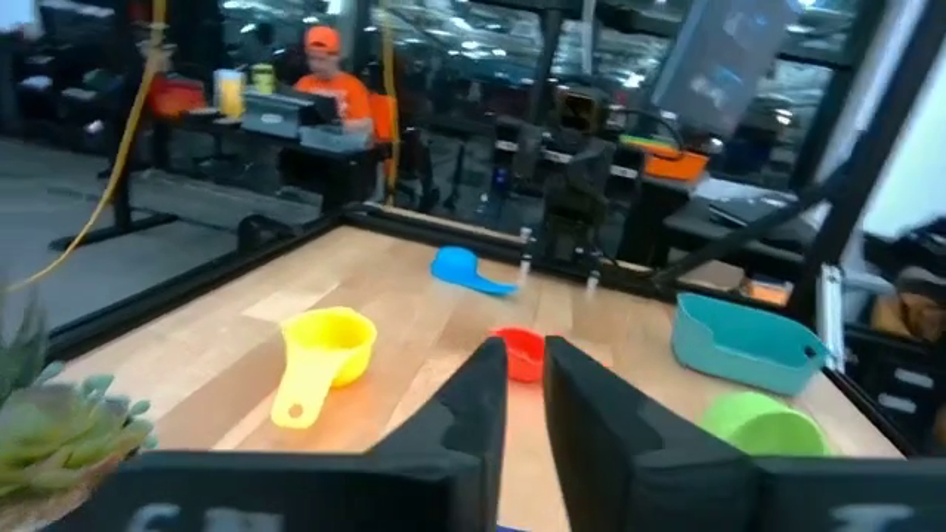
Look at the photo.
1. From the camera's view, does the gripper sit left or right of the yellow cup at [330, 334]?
right
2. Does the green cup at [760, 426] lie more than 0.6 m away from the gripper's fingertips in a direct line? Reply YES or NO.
NO
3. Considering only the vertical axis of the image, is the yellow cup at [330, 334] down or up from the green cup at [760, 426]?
up
